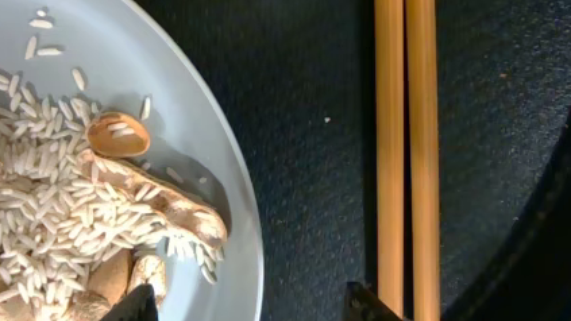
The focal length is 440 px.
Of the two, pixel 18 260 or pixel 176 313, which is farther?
pixel 176 313

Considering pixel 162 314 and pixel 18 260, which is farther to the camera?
pixel 162 314

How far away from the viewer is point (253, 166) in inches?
5.47

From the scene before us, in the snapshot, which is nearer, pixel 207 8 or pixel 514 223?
pixel 207 8

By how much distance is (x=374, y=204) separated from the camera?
0.475 ft

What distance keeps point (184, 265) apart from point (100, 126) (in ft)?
0.170

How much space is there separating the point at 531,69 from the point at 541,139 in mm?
23

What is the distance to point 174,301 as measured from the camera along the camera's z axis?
144mm

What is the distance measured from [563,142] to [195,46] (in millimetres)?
121

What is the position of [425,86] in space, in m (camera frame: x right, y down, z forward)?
(0.042, -0.022, 0.136)

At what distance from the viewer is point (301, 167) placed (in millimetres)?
140

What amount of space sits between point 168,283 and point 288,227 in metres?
0.044

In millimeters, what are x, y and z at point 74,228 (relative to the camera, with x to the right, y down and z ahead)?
(-64, 21, 130)

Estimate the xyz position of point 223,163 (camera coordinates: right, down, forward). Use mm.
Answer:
(-20, 1, 136)

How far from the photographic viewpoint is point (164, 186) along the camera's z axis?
0.428 feet

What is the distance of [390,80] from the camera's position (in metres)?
0.134

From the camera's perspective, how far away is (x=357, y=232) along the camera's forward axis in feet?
0.478

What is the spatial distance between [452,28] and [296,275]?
0.092 metres

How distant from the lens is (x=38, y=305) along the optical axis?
0.125m

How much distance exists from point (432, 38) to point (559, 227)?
0.074m

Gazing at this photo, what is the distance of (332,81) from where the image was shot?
0.446 feet
